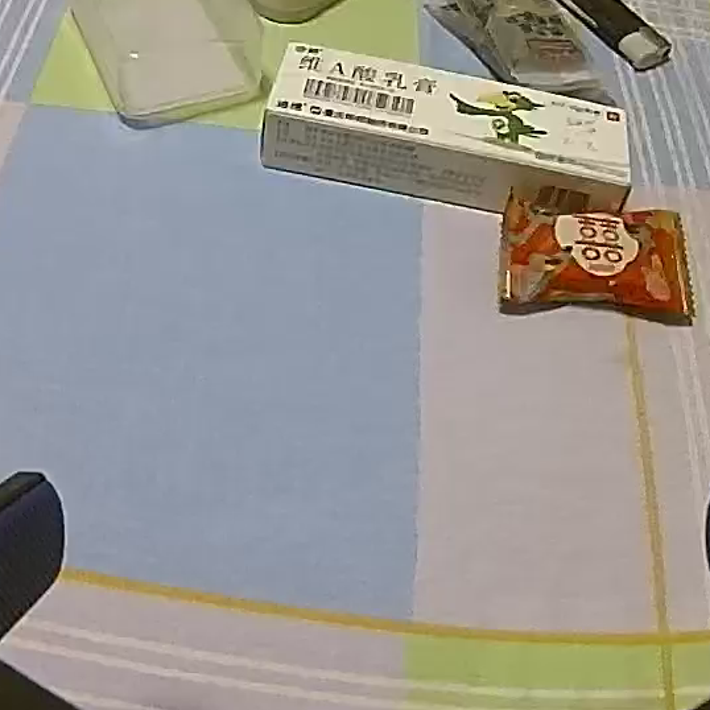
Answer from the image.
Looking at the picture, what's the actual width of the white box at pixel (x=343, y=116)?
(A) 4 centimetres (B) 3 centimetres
(A)

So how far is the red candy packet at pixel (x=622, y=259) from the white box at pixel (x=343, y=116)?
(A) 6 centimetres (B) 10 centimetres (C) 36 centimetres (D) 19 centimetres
(B)

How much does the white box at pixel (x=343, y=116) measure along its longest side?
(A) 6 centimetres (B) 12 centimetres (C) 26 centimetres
(B)

